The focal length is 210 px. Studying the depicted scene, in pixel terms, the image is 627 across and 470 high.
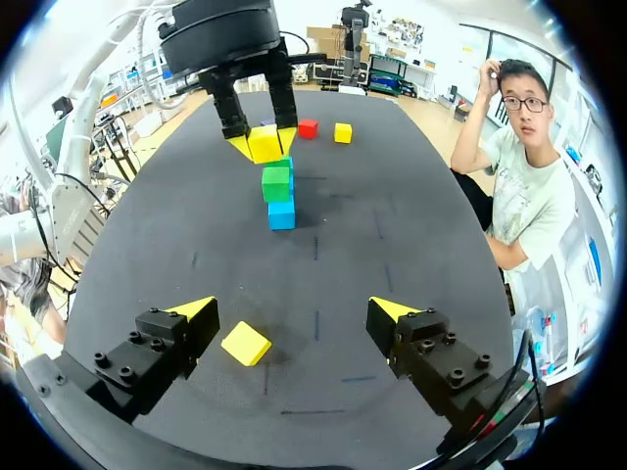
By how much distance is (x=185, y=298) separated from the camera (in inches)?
7.80

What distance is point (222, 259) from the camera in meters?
0.229

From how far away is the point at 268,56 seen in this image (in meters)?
0.117

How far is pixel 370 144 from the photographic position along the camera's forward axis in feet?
1.243

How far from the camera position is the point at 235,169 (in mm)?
328

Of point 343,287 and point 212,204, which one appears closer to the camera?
point 343,287

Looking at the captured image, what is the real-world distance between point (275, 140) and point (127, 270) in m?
0.266

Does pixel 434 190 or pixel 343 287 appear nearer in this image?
pixel 343 287

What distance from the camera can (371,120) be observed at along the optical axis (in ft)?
1.481

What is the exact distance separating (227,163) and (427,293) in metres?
0.366

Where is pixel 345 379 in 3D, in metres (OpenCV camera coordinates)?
(0.041, 0.140, 0.151)

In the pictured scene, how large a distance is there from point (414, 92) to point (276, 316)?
13.381ft

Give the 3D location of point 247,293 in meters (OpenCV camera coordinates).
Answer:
(-0.056, 0.068, 0.205)

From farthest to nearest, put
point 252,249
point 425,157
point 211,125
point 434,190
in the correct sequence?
point 211,125, point 425,157, point 434,190, point 252,249

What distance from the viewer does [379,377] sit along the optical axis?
149mm

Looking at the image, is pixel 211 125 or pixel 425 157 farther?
pixel 211 125

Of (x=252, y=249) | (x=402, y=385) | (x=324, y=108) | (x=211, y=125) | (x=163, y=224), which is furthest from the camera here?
(x=324, y=108)

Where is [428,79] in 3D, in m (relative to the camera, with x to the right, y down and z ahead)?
(2.377, -2.783, 2.557)

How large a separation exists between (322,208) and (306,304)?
0.428 feet

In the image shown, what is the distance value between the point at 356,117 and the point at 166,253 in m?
0.499

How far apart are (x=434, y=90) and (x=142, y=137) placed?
5004 millimetres

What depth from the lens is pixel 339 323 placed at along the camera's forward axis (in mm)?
186

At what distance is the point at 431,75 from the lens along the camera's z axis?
2.458m
